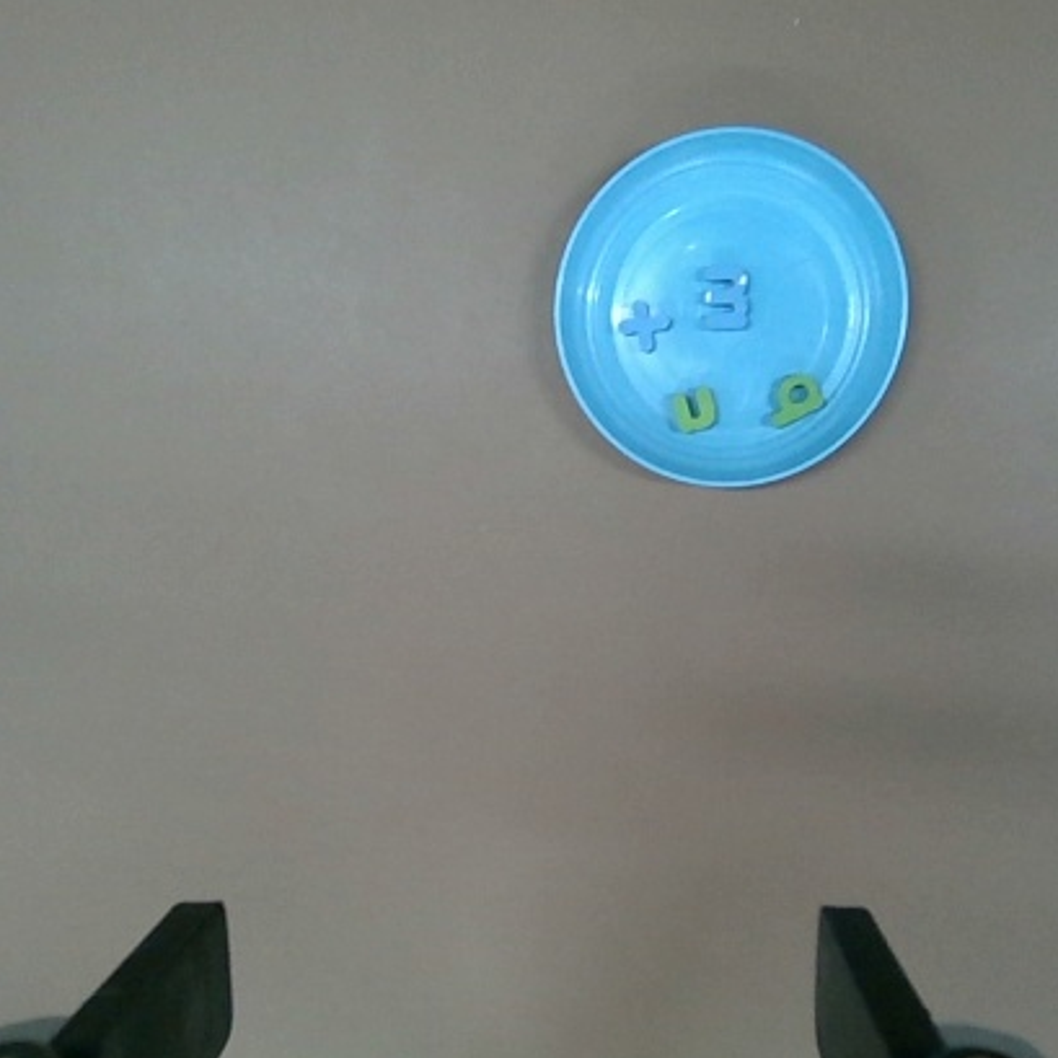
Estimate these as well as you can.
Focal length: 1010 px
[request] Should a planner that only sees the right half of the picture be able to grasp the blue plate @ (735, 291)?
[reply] yes
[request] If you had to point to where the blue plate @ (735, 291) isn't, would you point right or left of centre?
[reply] left
